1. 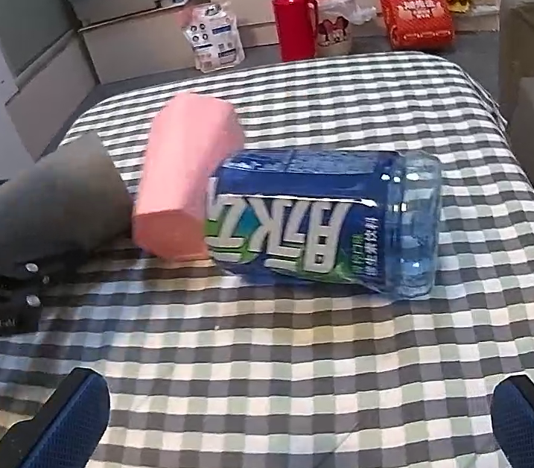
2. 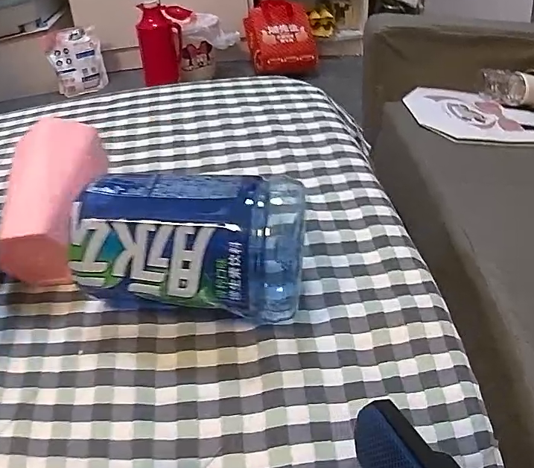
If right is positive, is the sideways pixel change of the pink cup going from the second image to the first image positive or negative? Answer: Positive
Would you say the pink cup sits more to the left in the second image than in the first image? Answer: Yes
